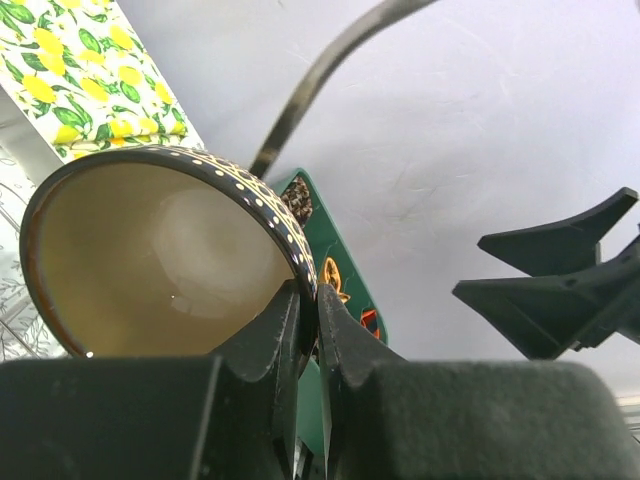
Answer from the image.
Operator: How do point (124, 100) and point (433, 112) compare, which is closer to the camera? Format: JSON
Robot: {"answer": "point (124, 100)"}
Operator: i need the depth for point (133, 341)
Use cm. Format: JSON
Robot: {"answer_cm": 17.0}
Operator: Depth to point (490, 54), please. Use cm. Format: JSON
Robot: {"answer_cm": 41.8}
Operator: What's the distance between point (433, 112) and point (415, 321), in cm? Format: JSON
Robot: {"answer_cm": 32.4}
Operator: Compute the depth of point (521, 312) in camera coordinates. Use cm. Format: JSON
Robot: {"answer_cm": 27.5}
Operator: Quick one: point (415, 321) nearer the lens than point (458, 77)? Format: JSON
Robot: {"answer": false}
Operator: How far do you reckon point (490, 54) is from point (458, 77), in cm? Format: JSON
Robot: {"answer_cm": 3.8}
